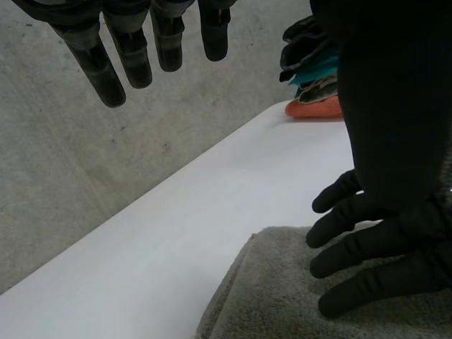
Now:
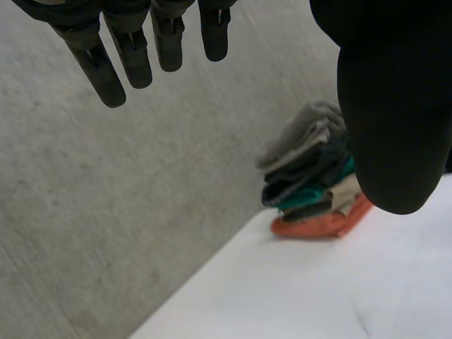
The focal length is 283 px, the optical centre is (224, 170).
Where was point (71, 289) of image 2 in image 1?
[87, 144]
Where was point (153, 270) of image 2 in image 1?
[165, 141]
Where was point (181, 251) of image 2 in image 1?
[193, 128]
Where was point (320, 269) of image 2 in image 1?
[334, 140]
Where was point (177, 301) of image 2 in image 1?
[186, 171]
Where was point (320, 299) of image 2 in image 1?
[330, 160]
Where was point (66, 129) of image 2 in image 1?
out of view
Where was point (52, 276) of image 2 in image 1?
[68, 128]
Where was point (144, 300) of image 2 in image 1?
[155, 167]
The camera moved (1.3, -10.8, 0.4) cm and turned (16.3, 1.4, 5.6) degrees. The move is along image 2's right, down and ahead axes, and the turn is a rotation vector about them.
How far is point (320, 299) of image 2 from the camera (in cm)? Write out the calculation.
Same point in image 1: (330, 160)
Lens distortion: small
With the camera's turn undone = (330, 160) rotated by (-16.3, -1.4, -5.6) degrees = (327, 231)
Parallax in y = 231 - 299 = -68 px
Pixels from centre = 231 - 170 = 61 px
Depth = (focal length * move down - pixels from centre * move ahead) / parallax = (283 * (-10.8) - 61 * 0.4) / (-68) = (-3056.4 - 24.4) / (-68) = -3080.8 / (-68) = 45.3 cm
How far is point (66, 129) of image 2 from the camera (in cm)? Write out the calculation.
Same point in image 1: out of view, so can't triangulate
Depth by eye ≈ 67.0 cm
